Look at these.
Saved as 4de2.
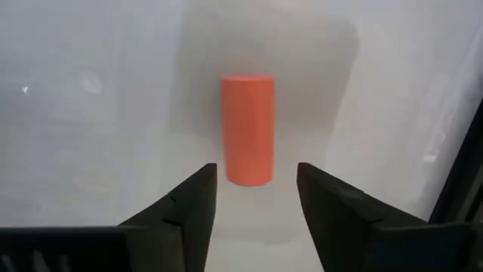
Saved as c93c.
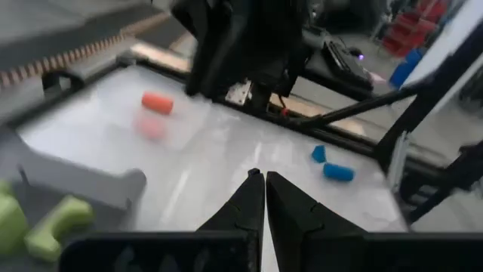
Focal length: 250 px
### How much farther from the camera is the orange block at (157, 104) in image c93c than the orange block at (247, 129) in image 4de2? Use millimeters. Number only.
384

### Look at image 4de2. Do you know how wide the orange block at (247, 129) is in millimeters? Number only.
28

